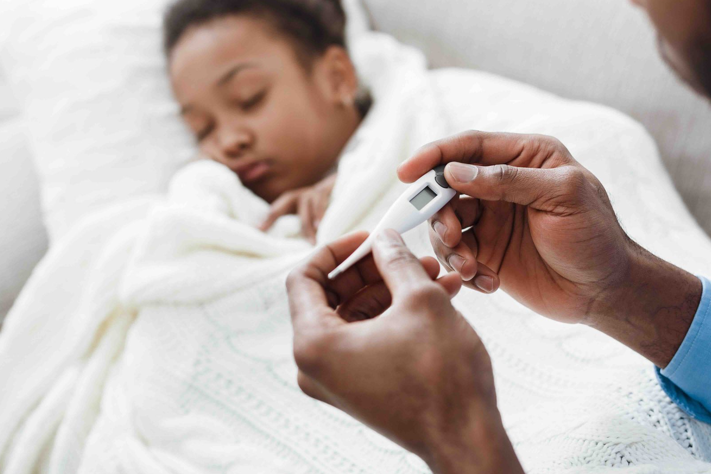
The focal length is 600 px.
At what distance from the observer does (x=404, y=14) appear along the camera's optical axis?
113 centimetres

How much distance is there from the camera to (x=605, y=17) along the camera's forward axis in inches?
33.0

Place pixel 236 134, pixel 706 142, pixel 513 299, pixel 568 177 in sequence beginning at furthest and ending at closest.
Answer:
1. pixel 236 134
2. pixel 706 142
3. pixel 513 299
4. pixel 568 177

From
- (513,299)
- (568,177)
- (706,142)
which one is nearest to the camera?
(568,177)

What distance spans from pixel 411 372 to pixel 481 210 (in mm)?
251

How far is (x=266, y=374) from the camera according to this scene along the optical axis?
26.6 inches

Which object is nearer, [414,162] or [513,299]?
[414,162]

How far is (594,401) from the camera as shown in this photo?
50 cm

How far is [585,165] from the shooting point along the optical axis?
72cm

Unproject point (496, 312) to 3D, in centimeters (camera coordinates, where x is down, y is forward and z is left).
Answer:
(8, 66, -16)

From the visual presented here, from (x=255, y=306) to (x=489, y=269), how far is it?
0.30 metres

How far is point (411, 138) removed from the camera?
0.82m

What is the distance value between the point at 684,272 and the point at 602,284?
0.32ft

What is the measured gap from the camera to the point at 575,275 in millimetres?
507

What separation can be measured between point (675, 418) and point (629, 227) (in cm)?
25

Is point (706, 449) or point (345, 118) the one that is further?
point (345, 118)

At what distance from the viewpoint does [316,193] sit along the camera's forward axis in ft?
2.81

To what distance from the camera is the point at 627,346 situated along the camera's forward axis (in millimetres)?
549

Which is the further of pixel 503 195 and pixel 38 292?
pixel 38 292

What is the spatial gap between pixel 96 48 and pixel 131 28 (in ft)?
0.25

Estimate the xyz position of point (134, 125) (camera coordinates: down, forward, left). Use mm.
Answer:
(-187, 1022, 369)

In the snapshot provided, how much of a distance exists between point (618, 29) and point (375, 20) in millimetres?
529

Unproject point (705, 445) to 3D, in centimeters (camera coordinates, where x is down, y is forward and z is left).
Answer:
(17, 50, -29)
